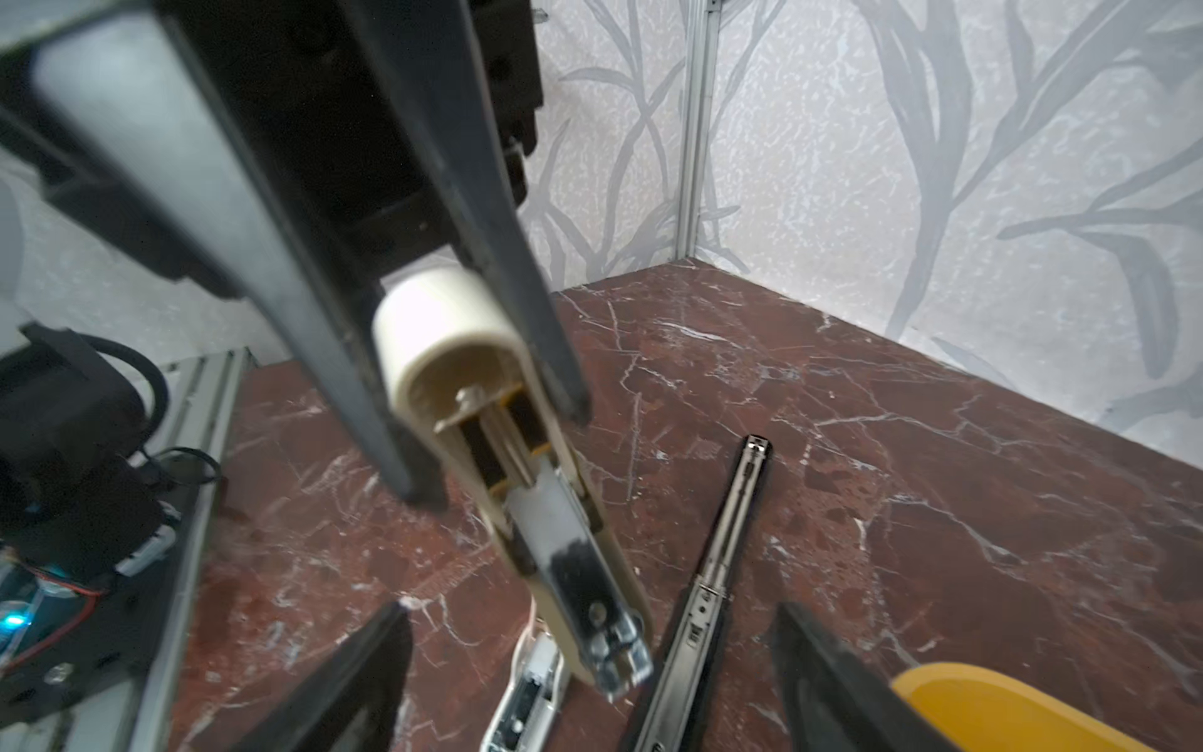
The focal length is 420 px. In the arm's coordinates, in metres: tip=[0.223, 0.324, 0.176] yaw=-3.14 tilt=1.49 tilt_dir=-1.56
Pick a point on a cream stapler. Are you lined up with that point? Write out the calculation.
Cream stapler: pixel (456, 326)
Spot straight below the gripper: (581, 621)
Error right in the image ≈ -0.014 m
Error up in the image ≈ 0.000 m
Image right, in the arm's axes = (cos(yaw), sin(yaw)) = (cos(-3.14), sin(-3.14)) = (-1.000, -0.002)
Image up, in the arm's axes = (-sin(yaw), cos(yaw)) = (0.002, -1.000)
Move = error right · image right + error up · image up = -0.014 · (-1.000, -0.002) + 0.000 · (0.002, -1.000) = (0.014, 0.000) m
New position = tip + move = (0.223, 0.324) + (0.014, 0.000) = (0.237, 0.324) m
Length of the move = √(0.014² + 0.000²) = 0.014 m
Lined up (within 0.02 m)? 0.014 < 0.02, so yes
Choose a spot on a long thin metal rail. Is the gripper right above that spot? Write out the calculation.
Long thin metal rail: pixel (729, 553)
Spot straight below the gripper: (581, 621)
Error right in the image ≈ 0.086 m
Error up in the image ≈ 0.120 m
Image right, in the arm's axes = (cos(yaw), sin(yaw)) = (cos(-3.14), sin(-3.14)) = (-1.000, -0.002)
Image up, in the arm's axes = (-sin(yaw), cos(yaw)) = (0.002, -1.000)
Move = error right · image right + error up · image up = 0.086 · (-1.000, -0.002) + 0.120 · (0.002, -1.000) = (-0.086, -0.120) m
New position = tip + move = (0.223, 0.324) + (-0.086, -0.120) = (0.137, 0.204) m
Length of the move = √((-0.086)² + (-0.120)²) = 0.148 m
Lined up (within 0.02 m)? 0.148 ≥ 0.02, so no
